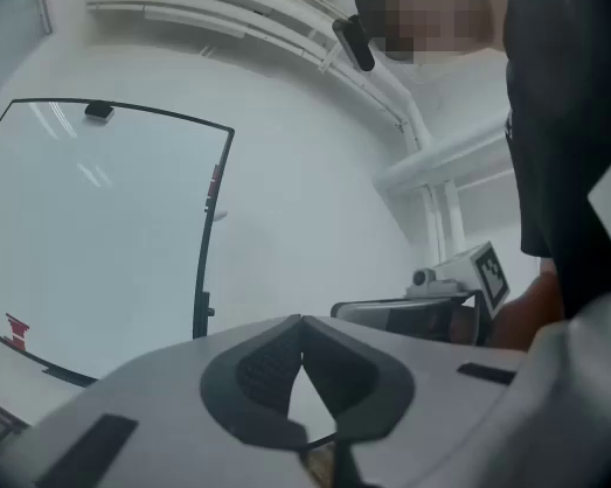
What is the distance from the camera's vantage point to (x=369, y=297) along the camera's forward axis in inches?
50.57

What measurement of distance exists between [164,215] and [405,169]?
60.86 inches

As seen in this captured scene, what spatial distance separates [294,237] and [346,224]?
1.419ft

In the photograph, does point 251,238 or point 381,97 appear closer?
point 251,238

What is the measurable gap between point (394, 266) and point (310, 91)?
1782 mm

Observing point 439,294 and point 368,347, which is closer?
point 368,347

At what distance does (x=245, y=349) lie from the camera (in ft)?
0.211

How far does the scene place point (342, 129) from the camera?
1412 mm

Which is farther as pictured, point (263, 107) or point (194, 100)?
point (263, 107)

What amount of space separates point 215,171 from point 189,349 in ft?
1.947

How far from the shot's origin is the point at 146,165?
1.309 feet

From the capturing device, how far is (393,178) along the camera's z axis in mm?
1350

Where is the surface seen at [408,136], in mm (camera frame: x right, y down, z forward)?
(1067, -1089, 1468)

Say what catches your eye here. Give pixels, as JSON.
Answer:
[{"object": "whiteboard", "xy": [90, 235]}]

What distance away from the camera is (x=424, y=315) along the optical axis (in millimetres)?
119

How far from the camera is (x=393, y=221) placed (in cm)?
157.6

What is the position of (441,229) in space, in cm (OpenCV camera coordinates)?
(111.8, -10.2, 125.0)

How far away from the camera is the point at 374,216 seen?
1.436 meters
